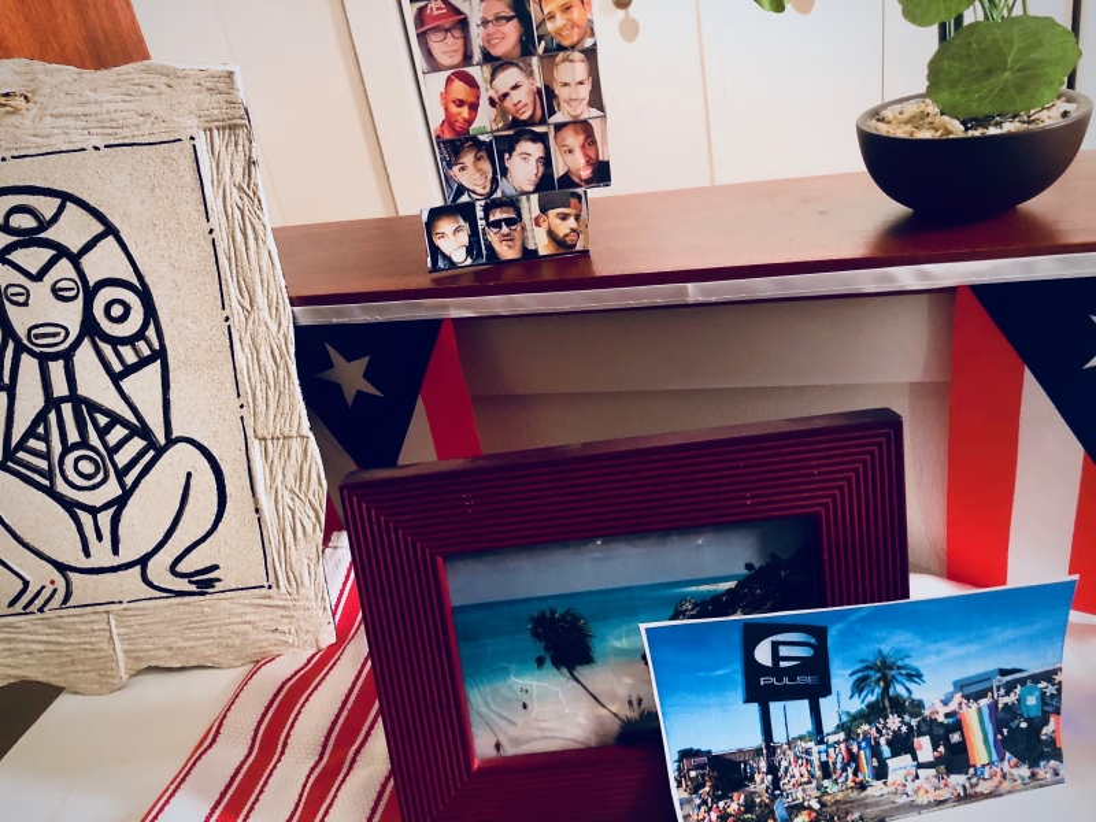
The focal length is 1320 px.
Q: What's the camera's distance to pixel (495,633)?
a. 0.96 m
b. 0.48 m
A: b.
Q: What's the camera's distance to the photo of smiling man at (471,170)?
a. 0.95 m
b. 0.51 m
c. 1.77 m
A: b.
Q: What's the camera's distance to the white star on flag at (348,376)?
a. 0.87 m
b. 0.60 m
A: b.
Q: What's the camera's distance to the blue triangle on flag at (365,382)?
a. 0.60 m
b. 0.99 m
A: a.
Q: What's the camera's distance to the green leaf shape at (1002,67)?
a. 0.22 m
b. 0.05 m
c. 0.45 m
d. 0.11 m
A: c.
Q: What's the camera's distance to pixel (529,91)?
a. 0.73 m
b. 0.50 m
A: b.
